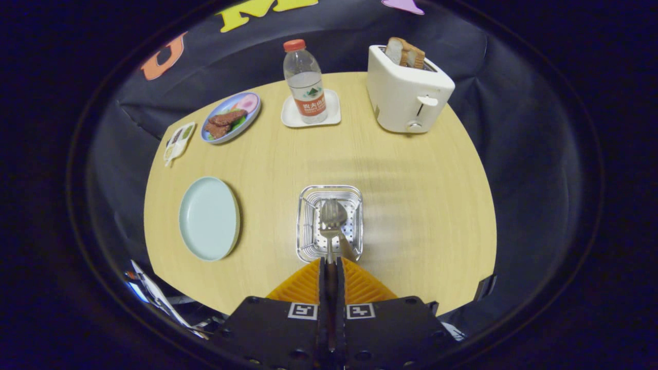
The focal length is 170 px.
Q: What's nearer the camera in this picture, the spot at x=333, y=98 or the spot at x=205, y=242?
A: the spot at x=205, y=242
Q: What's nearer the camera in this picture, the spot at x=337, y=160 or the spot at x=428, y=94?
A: the spot at x=428, y=94
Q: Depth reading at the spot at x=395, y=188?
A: around 0.294 m
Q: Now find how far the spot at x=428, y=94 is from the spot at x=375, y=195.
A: around 0.226 m
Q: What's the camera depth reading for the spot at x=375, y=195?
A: around 0.293 m
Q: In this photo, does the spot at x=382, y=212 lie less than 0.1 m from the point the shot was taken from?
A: no
